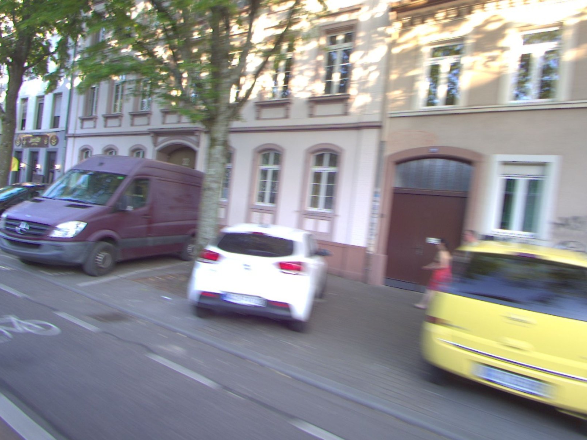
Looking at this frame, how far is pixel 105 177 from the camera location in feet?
27.4

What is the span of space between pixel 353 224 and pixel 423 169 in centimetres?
270

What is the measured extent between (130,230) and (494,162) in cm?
874

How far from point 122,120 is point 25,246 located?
39.9ft

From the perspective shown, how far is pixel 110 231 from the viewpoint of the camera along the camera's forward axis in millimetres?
7566

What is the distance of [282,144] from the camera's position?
12.4 meters

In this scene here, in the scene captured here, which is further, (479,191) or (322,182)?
(322,182)

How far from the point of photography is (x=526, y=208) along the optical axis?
8883mm

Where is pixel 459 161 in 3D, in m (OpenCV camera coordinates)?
(4.39, -1.50, 9.46)

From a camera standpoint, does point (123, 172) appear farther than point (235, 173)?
No

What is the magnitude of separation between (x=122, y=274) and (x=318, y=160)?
23.4 ft

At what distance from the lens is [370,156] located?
34.6ft

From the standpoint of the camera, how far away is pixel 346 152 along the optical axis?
11.1 m

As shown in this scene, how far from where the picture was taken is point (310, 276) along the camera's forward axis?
202 inches

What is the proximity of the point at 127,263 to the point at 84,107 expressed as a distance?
14141mm

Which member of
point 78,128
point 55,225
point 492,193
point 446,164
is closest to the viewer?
point 55,225

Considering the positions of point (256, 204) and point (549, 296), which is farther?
point (256, 204)

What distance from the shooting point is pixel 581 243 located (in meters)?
7.80

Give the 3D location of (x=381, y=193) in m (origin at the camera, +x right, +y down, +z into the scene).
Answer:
(2.55, -0.72, 10.34)

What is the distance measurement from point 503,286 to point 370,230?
6.83 m

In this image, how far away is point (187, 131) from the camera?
1463 centimetres

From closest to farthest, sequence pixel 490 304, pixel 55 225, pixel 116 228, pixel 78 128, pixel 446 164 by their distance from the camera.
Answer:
1. pixel 490 304
2. pixel 55 225
3. pixel 116 228
4. pixel 446 164
5. pixel 78 128

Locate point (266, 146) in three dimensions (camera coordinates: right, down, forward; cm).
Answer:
(-94, -246, 1278)
